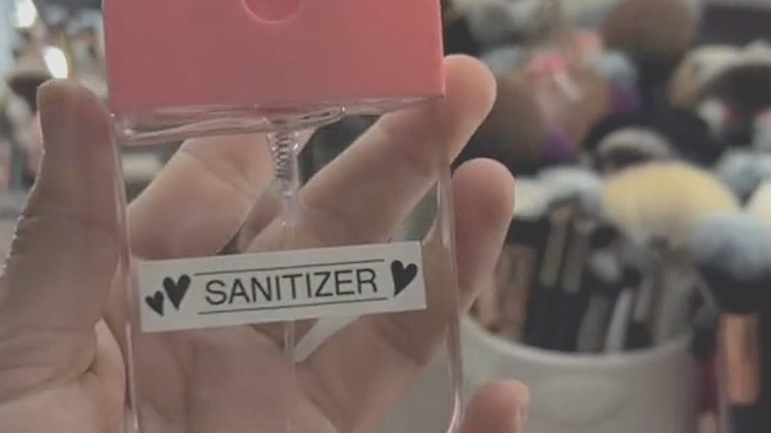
how wide would u say the makeup brush located at 660,226 is
Answer:
6.5 cm
How wide should I open the fingers to get around the makeup brush handle located at 543,316?
Answer:
1.2 cm
